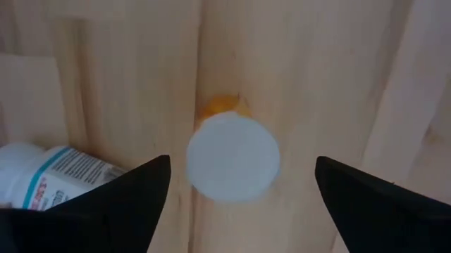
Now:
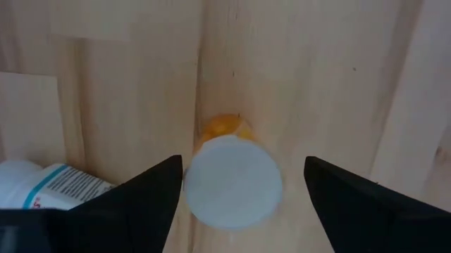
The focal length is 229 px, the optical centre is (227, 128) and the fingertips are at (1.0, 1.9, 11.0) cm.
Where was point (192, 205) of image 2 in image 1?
[193, 179]
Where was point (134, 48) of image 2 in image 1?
[134, 28]
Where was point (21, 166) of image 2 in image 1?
[23, 150]
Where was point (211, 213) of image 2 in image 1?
[210, 187]
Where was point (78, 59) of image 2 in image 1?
[77, 40]
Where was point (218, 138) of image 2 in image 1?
[217, 115]
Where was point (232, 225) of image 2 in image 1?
[231, 199]
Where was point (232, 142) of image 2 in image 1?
[231, 119]
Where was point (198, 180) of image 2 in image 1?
[198, 156]
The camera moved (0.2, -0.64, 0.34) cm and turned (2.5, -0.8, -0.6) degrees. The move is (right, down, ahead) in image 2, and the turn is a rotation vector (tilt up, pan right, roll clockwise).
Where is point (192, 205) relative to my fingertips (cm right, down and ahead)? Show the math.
In image 1: (193, 179)
Lens distortion: small
Corrected for the turn = (193, 179) rotated by (-2.5, 0.8, 0.6) degrees = (195, 189)
Disparity in y = 189 - 205 = -16 px
Pixels from centre = 189 - 128 = 61 px
Depth = (focal length · move down - pixels from centre · move ahead) / disparity = (229 · (-0.64) - 61 · 0.34) / (-16) = (-146.56 - 20.74) / (-16) = -167.3 / (-16) = 10.5 cm
Right of the camera = (x - centre x) · depth / focal length = (192 - 227) · 10.5 / 229 = -1.6 cm
Down from the camera = (y - centre y) · depth / focal length = (205 - 128) · 10.5 / 229 = 3.5 cm
Offset = (right, down, depth) - fingertips = (-1.6, 3.5, 10.5) - (1.0, 1.9, 11.0) = (-2.6, 1.6, -0.5) cm
Would closing now pinch that exact spot? maybe
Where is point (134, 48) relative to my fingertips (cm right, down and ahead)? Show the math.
In image 1: (134, 28)
Lens distortion: small
Corrected for the turn = (134, 28) rotated by (-2.5, 0.8, 0.6) degrees = (140, 39)
Disparity in y = 39 - 48 = -9 px, too small to triangulate
Depth ≈ 14.4 cm
Right of the camera = (x - centre x) · depth / focal length = (134 - 227) · 14.4 / 229 = -5.8 cm
Down from the camera = (y - centre y) · depth / focal length = (48 - 128) · 14.4 / 229 = -5.0 cm
Offset = (right, down, depth) - fingertips = (-5.8, -5.0, 14.4) - (1.0, 1.9, 11.0) = (-6.8, -6.9, 3.4) cm
Would closing now pinch that exact spot? no
